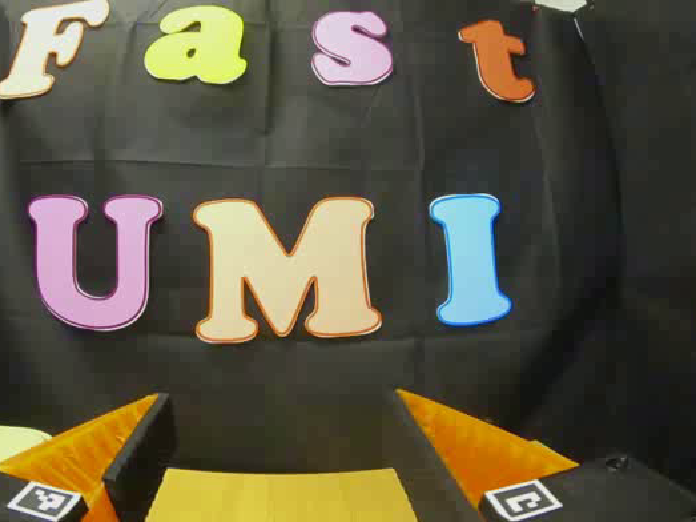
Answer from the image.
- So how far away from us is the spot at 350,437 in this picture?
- About 81.3 centimetres.
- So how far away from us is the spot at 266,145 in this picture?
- About 78.9 centimetres.
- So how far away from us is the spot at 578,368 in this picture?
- About 70.6 centimetres.
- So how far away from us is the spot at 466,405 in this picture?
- About 75.2 centimetres.
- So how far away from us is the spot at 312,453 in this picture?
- About 80.5 centimetres.
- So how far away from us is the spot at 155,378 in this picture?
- About 73.7 centimetres.
